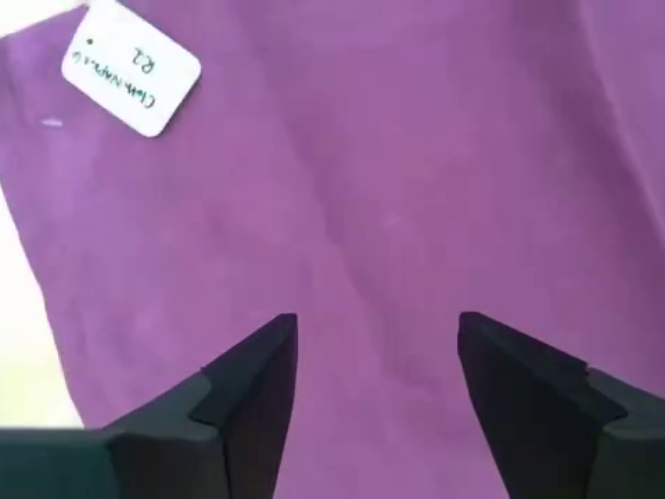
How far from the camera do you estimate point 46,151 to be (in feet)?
0.582

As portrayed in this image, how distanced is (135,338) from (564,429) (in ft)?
0.507

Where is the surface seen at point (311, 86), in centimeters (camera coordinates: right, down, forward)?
(-0.8, -6.1, 16.8)

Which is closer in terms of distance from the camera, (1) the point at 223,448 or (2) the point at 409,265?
(1) the point at 223,448

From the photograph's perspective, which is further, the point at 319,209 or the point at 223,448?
the point at 319,209

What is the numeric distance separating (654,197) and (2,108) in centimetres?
24.9

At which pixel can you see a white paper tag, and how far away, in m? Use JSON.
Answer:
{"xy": [130, 69], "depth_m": 0.173}

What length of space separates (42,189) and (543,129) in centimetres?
19.2

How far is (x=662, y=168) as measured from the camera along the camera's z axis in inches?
6.09

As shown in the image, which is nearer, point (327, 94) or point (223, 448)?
point (223, 448)

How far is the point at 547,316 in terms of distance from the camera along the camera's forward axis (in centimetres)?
15.8

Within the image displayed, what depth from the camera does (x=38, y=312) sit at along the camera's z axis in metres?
0.177

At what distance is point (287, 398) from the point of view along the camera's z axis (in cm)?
9.2

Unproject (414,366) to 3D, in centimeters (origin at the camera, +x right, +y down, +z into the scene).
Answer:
(3.0, 4.3, 16.2)

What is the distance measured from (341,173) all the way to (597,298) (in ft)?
0.333

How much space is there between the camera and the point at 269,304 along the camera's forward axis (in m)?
0.168

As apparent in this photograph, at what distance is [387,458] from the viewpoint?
163mm

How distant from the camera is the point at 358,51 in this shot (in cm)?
16.6
